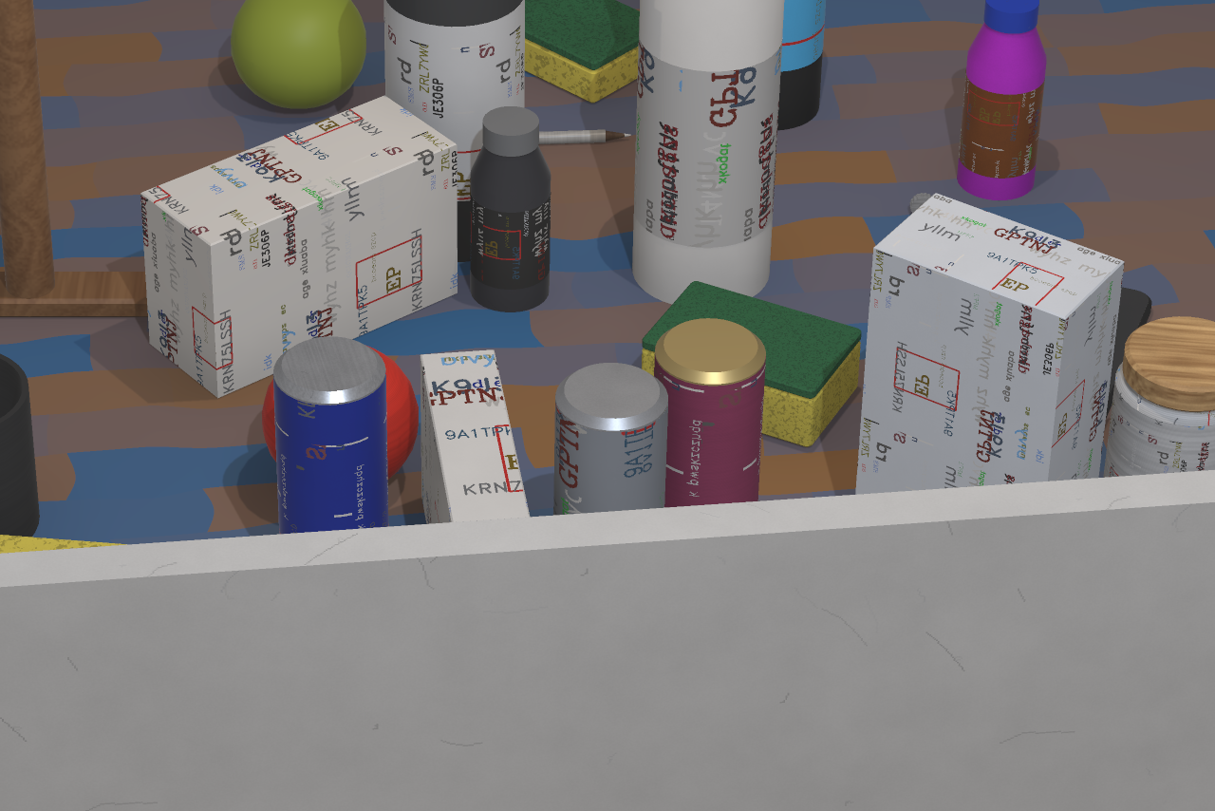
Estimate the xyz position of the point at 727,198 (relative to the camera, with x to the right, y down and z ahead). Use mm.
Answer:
(64, -111, 2034)

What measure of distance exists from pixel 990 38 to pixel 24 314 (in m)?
0.554

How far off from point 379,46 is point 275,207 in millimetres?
346

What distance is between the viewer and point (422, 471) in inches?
75.33

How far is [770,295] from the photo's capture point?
2.086m

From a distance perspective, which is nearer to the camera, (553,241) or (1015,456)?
(1015,456)

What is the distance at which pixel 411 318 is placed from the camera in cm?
206.1

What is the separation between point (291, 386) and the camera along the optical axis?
178.1 centimetres

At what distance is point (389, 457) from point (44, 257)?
0.846ft

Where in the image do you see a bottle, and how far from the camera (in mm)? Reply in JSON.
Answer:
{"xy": [510, 214], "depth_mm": 2031}

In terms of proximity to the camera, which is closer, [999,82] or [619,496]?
[619,496]

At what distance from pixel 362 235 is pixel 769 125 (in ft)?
0.736

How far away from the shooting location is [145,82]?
225.5 centimetres

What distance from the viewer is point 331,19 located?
219.4 cm

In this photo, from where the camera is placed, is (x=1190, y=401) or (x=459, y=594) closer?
(x=459, y=594)

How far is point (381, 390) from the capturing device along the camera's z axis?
5.877 feet

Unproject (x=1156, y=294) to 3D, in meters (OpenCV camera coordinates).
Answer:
(0.302, -0.061, 2.095)

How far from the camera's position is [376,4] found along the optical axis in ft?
7.661
